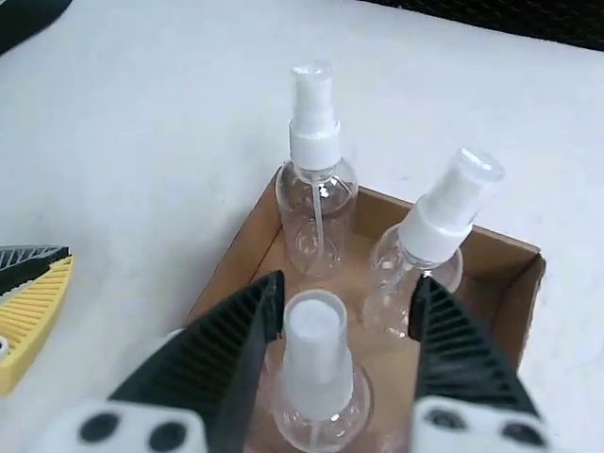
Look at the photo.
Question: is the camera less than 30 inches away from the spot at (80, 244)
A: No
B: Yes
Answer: B: Yes

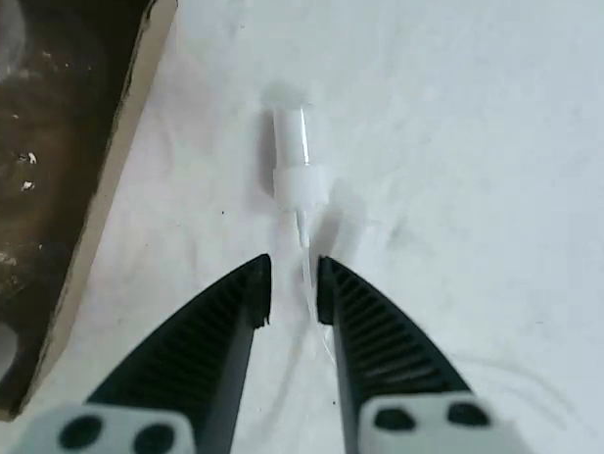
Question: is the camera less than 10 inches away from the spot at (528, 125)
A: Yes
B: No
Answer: A: Yes

